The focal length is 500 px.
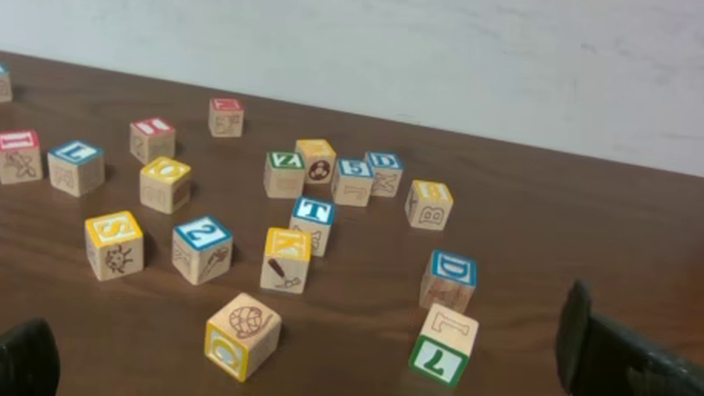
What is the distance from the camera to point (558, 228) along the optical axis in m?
0.50

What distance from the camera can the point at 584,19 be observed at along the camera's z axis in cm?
57.0

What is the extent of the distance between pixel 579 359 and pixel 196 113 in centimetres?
50.3

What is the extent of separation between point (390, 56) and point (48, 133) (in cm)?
37.4

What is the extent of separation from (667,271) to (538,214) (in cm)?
11.6

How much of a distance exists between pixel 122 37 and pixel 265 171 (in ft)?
0.95

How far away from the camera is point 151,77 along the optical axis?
58.8 centimetres

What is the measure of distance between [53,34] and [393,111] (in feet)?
1.38

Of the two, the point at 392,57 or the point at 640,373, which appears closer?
the point at 640,373

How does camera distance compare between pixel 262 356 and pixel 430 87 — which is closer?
pixel 262 356

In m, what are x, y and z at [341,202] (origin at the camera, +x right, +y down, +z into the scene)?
(-0.011, 0.004, 0.448)

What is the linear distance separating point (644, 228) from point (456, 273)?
0.960 ft

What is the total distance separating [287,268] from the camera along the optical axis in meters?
0.33

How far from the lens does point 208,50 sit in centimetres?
57.5

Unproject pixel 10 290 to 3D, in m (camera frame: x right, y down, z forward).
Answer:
(-0.209, 0.057, 0.287)

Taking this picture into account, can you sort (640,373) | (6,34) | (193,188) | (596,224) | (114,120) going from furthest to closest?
1. (6,34)
2. (596,224)
3. (114,120)
4. (193,188)
5. (640,373)

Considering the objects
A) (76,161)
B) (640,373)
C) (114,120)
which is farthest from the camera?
(114,120)

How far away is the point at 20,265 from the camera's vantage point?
12.01 inches

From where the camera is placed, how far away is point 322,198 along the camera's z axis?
449mm

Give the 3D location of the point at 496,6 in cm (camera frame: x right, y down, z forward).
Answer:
(15.8, -21.1, 56.0)

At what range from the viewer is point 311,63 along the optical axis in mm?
589

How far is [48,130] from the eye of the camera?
1.451 ft
